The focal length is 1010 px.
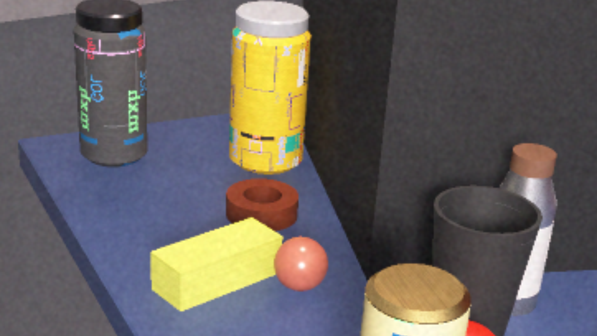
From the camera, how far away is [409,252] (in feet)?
2.473

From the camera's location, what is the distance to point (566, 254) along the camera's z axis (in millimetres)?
782

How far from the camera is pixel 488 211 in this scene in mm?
690

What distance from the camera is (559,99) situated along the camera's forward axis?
0.721m

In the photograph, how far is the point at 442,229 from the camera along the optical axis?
2.115 ft

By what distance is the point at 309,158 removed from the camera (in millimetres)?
953

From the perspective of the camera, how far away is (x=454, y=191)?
0.680 m

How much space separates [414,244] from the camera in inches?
29.59

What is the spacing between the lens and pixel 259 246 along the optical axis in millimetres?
736

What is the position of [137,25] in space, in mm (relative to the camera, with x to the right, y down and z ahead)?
(-135, -119, 870)

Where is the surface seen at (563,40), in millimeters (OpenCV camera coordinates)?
(182, -88, 702)

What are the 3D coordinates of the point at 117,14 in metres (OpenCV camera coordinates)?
(-0.149, -0.127, 0.856)
